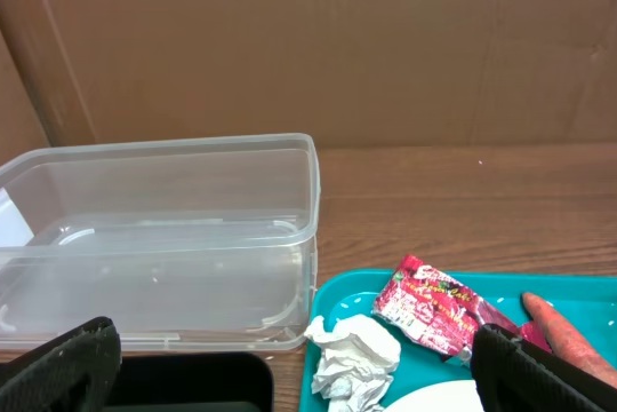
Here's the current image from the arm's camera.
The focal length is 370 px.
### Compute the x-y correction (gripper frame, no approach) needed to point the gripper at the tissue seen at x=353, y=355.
3.7 centimetres right and 12.0 centimetres down

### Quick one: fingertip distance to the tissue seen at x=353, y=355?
16.3 centimetres

